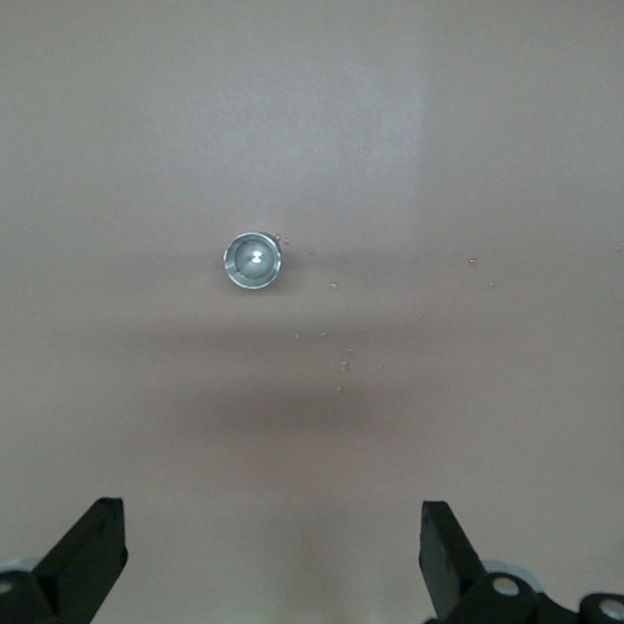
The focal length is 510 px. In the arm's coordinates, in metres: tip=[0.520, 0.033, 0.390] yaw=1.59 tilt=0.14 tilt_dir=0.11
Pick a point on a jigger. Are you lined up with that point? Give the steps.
Jigger: at (252, 260)
Spot straight below the gripper: (292, 291)
Offset right in the picture: about -0.041 m
Offset up in the picture: about 0.035 m
Picture right, in the arm's axes = (cos(yaw), sin(yaw)) = (cos(1.59), sin(1.59)) = (-0.019, 1.000)
Picture up, in the arm's axes = (-sin(yaw), cos(yaw)) = (-1.000, -0.019)
Move = offset right * picture right + offset up * picture up = -0.041 * (-0.019, 1.000) + 0.035 * (-1.000, -0.019) = (-0.034, -0.042) m
Target = tip + move = (0.520, 0.033) + (-0.034, -0.042) = (0.486, -0.009) m
Distance to move = sqrt((-0.034)^2 + (-0.042)^2) = 0.054 m
Lined up (within 0.02 m)? 0.054 >= 0.02, so no
